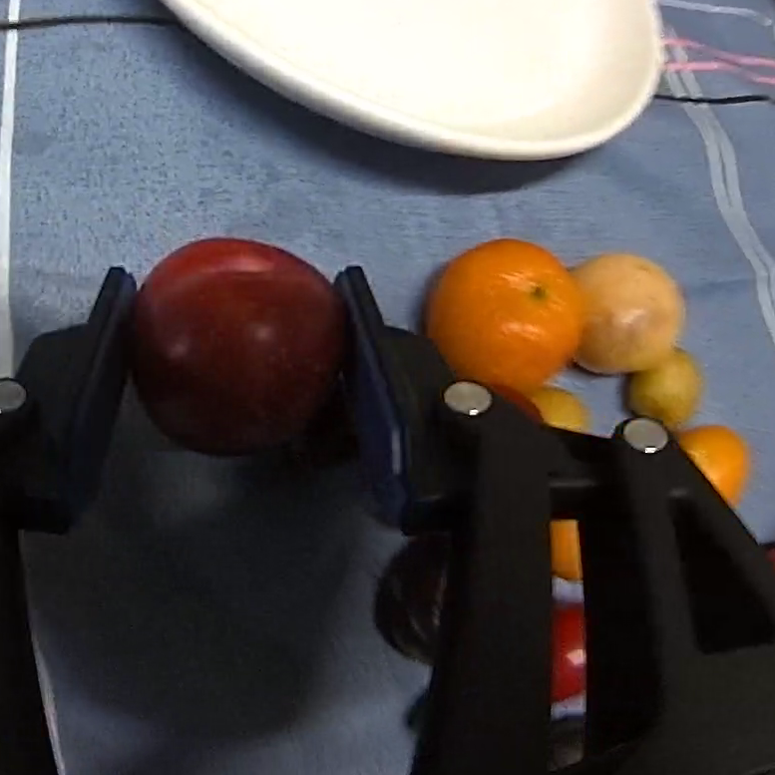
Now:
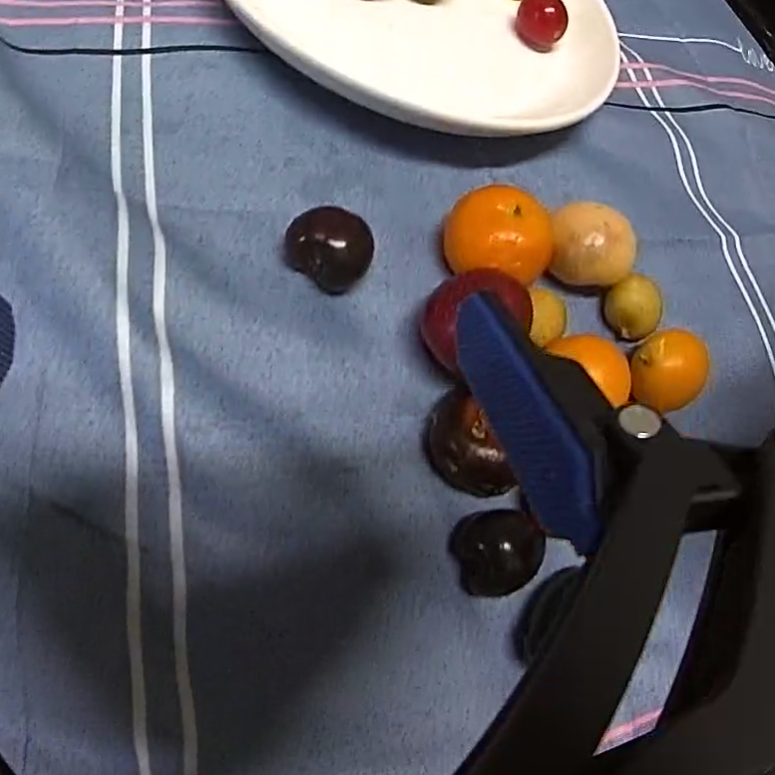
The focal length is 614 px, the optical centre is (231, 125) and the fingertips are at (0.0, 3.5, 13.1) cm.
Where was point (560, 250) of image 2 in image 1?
[589, 335]
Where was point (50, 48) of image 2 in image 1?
out of view
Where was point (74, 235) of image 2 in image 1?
out of view
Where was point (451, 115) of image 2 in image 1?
[444, 131]
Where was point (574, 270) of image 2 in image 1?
[603, 358]
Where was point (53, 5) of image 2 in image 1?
out of view
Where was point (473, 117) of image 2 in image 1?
[475, 135]
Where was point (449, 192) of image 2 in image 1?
[436, 232]
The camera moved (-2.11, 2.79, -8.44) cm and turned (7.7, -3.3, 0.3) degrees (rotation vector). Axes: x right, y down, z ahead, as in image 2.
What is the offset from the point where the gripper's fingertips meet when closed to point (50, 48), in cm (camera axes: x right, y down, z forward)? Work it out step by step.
Same point in image 1: out of view, so can't triangulate
Depth ≈ 27.5 cm
Right of the camera ≈ -8.4 cm
Down from the camera ≈ -3.6 cm
From the fingertips = (right, down, depth) − fingertips = (-8.4, -3.6, 27.5) − (0.0, 3.5, 13.1) = (-8.4, -7.1, 14.4) cm
Is that point where the fingertips would close? no
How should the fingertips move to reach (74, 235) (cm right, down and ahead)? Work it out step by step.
Same point in image 1: out of view, so can't triangulate
Depth ≈ 20.3 cm
Right of the camera ≈ -5.4 cm
Down from the camera ≈ 3.8 cm
From the fingertips = (right, down, depth) − fingertips = (-5.4, 3.8, 20.3) − (0.0, 3.5, 13.1) = (-5.4, 0.3, 7.2) cm
Is that point where the fingertips would close? no
